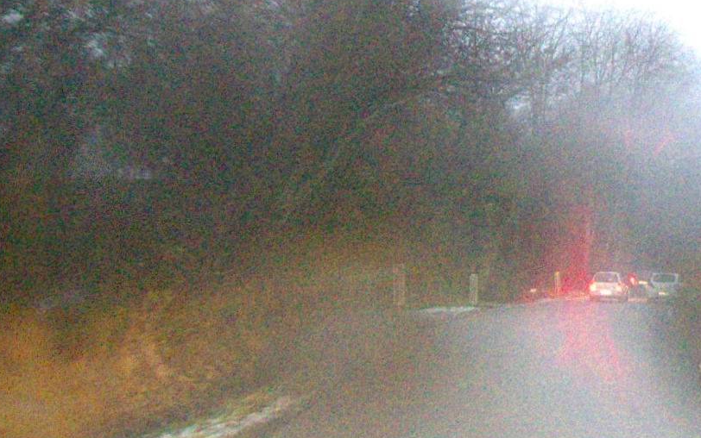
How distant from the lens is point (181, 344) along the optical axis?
2080cm

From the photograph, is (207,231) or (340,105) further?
(340,105)

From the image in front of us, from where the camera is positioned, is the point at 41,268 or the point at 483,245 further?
the point at 483,245

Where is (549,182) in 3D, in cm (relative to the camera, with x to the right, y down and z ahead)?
(1045, -183, 7277)

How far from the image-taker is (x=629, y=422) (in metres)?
12.9

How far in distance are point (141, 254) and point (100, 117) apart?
85.6 inches

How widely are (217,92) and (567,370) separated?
6205 mm

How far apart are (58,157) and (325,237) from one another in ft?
58.2

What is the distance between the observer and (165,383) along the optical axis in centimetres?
1769

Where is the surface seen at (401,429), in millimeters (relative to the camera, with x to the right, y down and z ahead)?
(447, 1771, 12271)

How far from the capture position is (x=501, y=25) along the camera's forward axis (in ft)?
82.3

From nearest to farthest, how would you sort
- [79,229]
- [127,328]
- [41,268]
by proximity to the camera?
[41,268]
[79,229]
[127,328]

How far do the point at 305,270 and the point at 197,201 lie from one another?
34.5 feet

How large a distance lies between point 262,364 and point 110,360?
8123 millimetres

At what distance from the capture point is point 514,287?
7313 centimetres

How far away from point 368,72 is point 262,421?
1160cm

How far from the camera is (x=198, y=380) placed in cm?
1928

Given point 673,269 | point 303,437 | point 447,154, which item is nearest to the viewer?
point 303,437

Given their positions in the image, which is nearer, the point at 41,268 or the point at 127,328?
the point at 41,268

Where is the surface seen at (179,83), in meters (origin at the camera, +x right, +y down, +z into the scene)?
(-2.12, -1.62, 17.93)

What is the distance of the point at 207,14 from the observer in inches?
680

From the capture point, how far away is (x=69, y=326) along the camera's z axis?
16.7 metres

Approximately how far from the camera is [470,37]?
24.7 m
